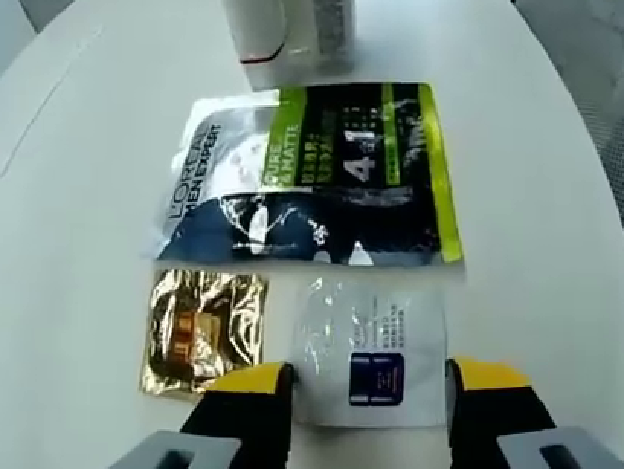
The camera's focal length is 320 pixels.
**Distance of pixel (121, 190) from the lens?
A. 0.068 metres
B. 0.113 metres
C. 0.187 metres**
C

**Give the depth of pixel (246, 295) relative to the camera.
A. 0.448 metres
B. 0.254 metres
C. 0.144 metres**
C

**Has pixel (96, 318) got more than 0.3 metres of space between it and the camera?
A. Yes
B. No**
B

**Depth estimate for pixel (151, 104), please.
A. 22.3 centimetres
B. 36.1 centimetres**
A

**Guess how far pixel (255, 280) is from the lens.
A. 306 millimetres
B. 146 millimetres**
B

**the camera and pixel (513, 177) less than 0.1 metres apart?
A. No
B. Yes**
A

